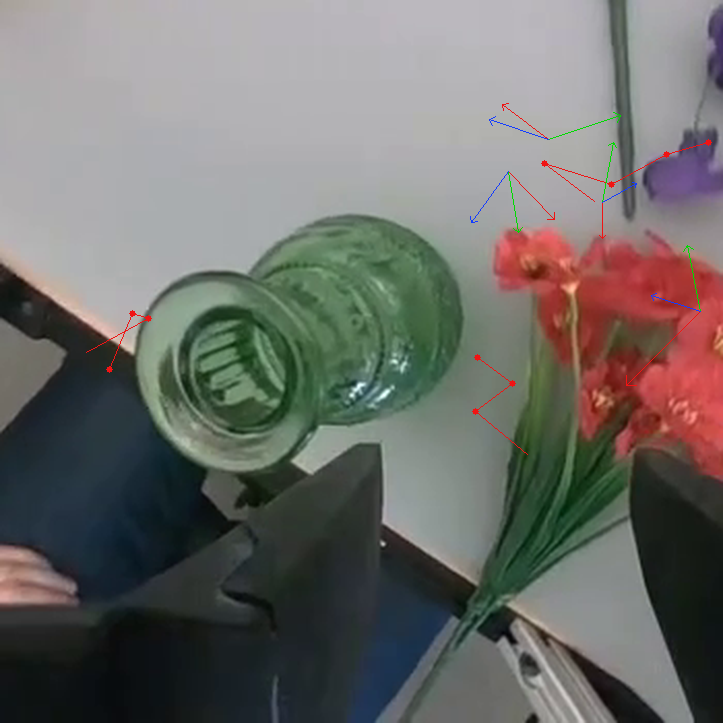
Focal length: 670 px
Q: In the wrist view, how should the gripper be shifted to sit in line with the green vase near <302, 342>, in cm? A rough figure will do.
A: left by 5, up by 0
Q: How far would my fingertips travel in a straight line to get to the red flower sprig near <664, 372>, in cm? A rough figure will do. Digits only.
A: 12
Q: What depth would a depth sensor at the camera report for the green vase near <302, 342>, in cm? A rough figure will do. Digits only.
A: 16
